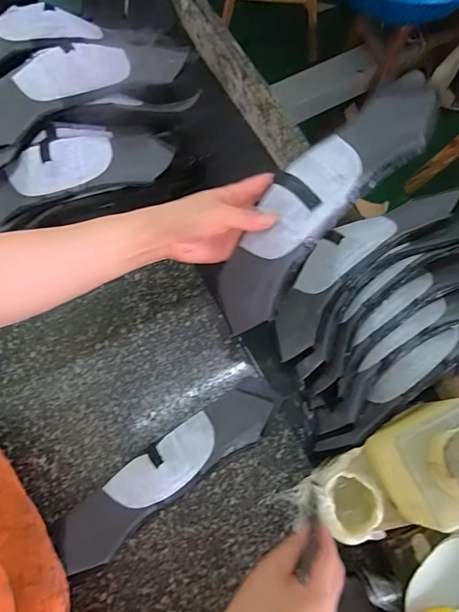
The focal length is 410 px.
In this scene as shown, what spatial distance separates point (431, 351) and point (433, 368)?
0.019 m

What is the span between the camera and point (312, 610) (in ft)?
1.060

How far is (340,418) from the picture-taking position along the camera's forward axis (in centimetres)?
52.6

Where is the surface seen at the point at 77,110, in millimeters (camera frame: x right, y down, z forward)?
(-195, -251, 527)

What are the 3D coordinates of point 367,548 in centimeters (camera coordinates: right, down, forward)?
(16.8, 29.5, 50.1)

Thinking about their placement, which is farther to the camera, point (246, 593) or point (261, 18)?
point (261, 18)

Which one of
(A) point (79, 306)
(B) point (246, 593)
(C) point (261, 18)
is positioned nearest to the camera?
(B) point (246, 593)

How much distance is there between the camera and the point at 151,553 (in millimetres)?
497

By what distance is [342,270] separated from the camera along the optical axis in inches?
18.77

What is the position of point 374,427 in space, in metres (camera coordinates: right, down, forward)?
(0.179, 0.149, 0.506)

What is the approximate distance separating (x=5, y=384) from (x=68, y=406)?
0.091m

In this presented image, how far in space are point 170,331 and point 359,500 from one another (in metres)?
0.318

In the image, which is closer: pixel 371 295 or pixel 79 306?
pixel 371 295

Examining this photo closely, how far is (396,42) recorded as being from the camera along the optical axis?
4.001 ft

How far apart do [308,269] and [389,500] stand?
0.949 ft

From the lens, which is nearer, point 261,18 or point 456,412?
point 456,412

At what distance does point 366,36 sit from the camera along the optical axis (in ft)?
4.044

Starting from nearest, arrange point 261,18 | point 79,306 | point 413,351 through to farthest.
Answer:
point 413,351
point 79,306
point 261,18

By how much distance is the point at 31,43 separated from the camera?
0.537 m

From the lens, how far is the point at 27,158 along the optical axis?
1.717ft

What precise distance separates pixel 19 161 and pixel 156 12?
1.321 ft

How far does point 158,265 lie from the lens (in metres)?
0.599

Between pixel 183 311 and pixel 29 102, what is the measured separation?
326mm
